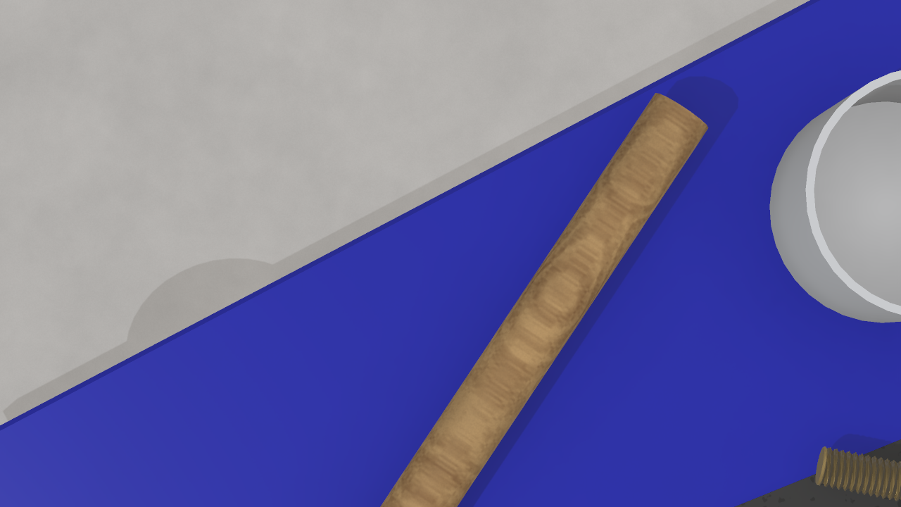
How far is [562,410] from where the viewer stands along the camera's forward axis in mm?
1052

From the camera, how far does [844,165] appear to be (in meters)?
1.05

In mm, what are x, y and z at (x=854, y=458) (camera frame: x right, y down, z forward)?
(158, 80, 1036)

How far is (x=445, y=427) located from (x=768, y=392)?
0.429 ft

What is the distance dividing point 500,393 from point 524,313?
0.03m

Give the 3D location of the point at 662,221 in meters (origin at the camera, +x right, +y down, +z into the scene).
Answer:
(0.084, -0.013, 1.055)

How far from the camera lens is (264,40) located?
1.69 m

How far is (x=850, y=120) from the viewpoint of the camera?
3.454ft

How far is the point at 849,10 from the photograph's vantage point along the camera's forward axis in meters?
1.06

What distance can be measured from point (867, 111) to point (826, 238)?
53 mm

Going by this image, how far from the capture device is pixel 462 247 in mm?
1055

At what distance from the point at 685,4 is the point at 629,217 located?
0.68 meters

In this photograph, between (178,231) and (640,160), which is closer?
(640,160)

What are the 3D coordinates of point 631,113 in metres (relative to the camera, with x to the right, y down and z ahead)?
(0.072, -0.056, 1.057)

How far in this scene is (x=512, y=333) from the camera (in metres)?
1.03

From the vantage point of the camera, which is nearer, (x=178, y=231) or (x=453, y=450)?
(x=453, y=450)

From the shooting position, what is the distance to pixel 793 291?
3.459ft

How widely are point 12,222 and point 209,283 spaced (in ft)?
0.43

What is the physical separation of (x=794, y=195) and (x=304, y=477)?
22.7cm

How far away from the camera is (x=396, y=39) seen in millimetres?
1693
